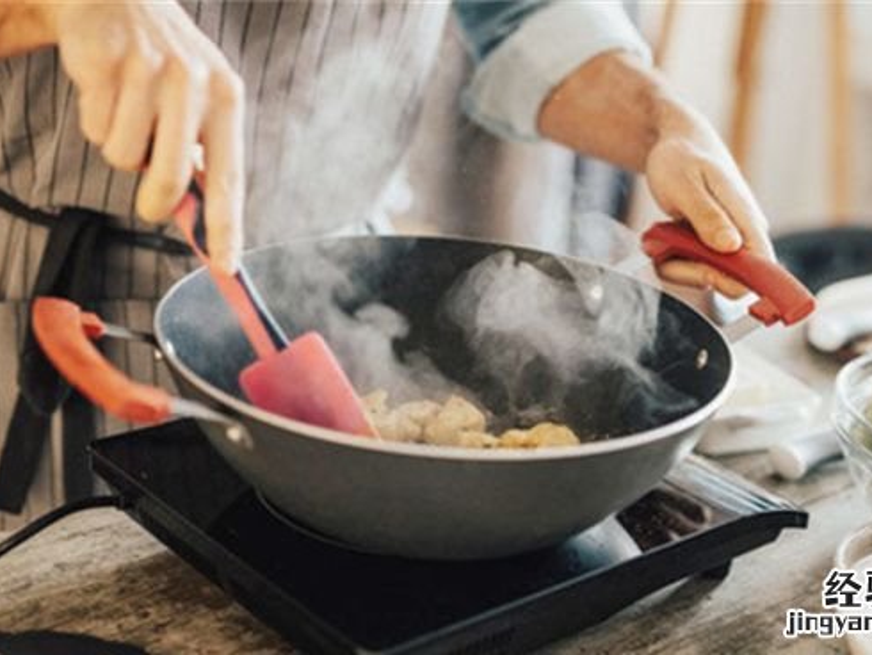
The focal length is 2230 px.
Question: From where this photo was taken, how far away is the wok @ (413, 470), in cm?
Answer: It's about 121.8 cm away.

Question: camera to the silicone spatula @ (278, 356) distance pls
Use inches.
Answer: Depth: 51.5 in.

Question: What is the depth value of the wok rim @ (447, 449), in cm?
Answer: Somewhere near 121.9 cm.

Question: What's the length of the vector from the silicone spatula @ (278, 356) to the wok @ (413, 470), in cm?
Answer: Around 13.7 cm, point to point.

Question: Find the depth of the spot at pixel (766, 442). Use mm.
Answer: About 1625 mm from the camera.

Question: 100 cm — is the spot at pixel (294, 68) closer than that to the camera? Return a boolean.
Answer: false

